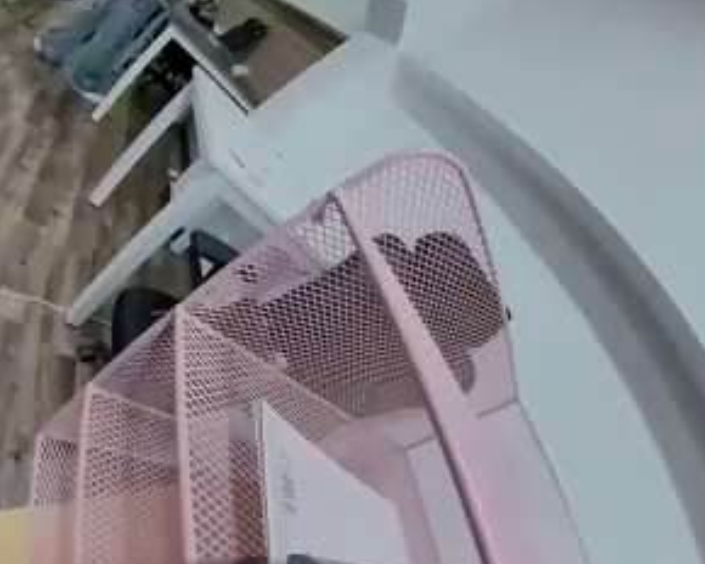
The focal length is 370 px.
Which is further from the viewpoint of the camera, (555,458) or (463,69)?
(463,69)

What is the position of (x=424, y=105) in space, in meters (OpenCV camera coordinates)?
(0.336, -0.797, 1.690)

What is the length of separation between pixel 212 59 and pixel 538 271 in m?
2.016

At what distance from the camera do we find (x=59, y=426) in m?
0.164

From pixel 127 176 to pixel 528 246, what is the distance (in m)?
1.953

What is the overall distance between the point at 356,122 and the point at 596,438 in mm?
1645

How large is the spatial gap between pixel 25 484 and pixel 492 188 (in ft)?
5.507

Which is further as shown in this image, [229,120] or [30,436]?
[229,120]

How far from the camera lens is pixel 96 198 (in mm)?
1441

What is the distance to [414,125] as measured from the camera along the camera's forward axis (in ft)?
5.419

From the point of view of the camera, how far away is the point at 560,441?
2.785 feet

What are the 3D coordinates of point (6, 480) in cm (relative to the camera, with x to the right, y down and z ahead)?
(-81.1, 43.0, 53.3)

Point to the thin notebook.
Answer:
[326, 504]

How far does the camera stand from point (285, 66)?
2.560 meters

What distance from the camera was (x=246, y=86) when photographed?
7.577 ft

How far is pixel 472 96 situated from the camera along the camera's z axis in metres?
1.372

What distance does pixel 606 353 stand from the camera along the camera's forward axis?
91.0 centimetres

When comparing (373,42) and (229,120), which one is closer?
(229,120)

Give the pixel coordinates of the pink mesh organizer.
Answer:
(198,368)
